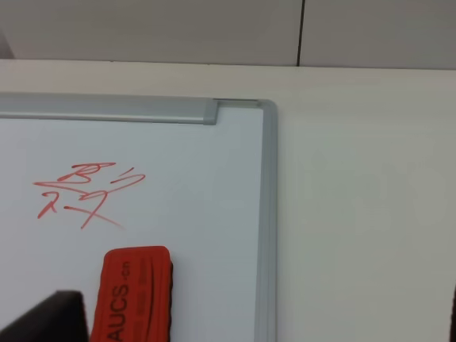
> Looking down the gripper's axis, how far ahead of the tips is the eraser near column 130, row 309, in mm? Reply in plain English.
Moving straight along its axis, the tool tip reaches the level of the eraser near column 130, row 309 after 224 mm.
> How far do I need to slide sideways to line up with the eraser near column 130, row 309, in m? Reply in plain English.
I need to move sideways to line up with the eraser near column 130, row 309, and the move is 0.096 m left.
